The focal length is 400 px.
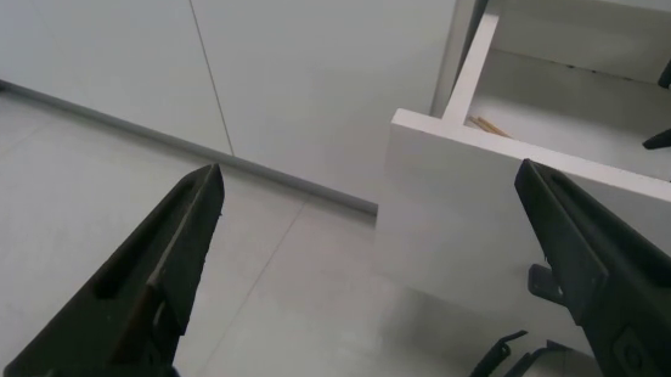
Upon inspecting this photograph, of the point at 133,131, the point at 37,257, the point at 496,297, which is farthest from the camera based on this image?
the point at 133,131

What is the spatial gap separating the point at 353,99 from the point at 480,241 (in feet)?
1.144

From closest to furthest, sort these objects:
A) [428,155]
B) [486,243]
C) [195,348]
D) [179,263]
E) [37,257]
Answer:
1. [179,263]
2. [428,155]
3. [486,243]
4. [195,348]
5. [37,257]

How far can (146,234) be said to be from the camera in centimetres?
9.3

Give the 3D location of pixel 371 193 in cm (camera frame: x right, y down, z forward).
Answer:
(6.5, 0.8, 75.0)

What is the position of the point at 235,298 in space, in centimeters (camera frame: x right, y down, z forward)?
(-18.9, 20.5, 75.8)

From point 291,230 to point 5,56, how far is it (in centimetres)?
75.2

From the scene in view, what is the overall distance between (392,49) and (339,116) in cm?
15.2

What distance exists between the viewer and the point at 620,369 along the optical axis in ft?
0.268

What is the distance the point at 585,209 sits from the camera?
0.103m

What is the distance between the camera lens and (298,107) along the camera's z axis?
666mm

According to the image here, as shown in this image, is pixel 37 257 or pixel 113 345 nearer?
pixel 113 345

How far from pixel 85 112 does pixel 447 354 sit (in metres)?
1.008

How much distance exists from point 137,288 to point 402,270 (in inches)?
13.42

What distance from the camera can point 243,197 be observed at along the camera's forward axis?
0.895m

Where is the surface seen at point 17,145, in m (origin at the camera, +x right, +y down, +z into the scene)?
(-0.778, -0.105, 0.990)

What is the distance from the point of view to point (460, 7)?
1.501 feet

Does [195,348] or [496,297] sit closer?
[496,297]

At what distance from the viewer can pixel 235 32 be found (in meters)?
0.606

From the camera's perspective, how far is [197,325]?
73.2 centimetres

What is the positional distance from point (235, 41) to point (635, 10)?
0.559m

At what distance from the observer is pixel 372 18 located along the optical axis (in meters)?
0.505

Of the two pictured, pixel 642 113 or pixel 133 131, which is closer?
pixel 642 113
